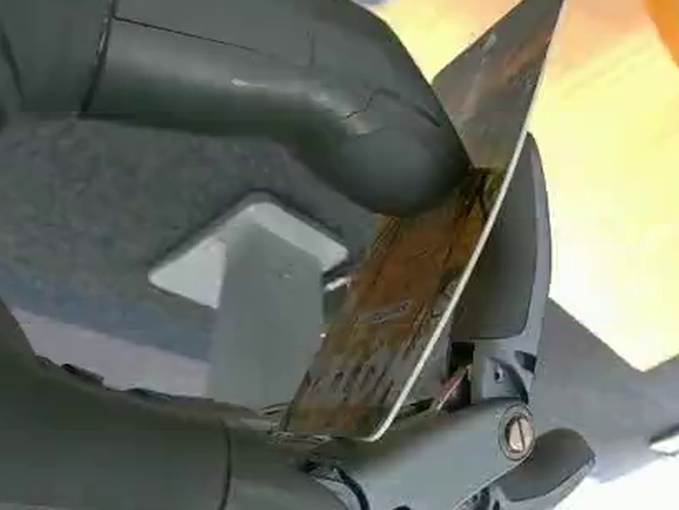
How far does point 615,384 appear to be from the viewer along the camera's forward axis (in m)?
2.670

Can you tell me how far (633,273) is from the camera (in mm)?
462

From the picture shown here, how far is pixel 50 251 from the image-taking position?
1.461 meters

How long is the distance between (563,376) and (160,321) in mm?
1478

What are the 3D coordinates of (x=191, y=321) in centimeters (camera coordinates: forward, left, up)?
(176.1, 34.1, -15.9)

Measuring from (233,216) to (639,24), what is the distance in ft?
3.749

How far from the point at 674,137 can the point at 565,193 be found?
0.063 m

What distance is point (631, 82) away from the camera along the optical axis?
0.317 meters

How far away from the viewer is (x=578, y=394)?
2.676 metres

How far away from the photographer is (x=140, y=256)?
151.9 centimetres

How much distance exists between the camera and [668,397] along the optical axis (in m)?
2.925

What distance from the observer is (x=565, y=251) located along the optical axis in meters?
0.422

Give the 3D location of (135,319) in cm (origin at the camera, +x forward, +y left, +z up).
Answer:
(171.2, 45.6, -14.9)

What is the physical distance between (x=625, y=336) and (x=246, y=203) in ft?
3.094

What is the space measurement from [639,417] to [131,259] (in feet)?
8.035

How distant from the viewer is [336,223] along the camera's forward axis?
1.530 meters

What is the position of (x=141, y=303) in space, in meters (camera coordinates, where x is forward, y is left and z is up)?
(1.656, 0.427, -0.108)

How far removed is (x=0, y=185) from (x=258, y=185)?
0.423 metres
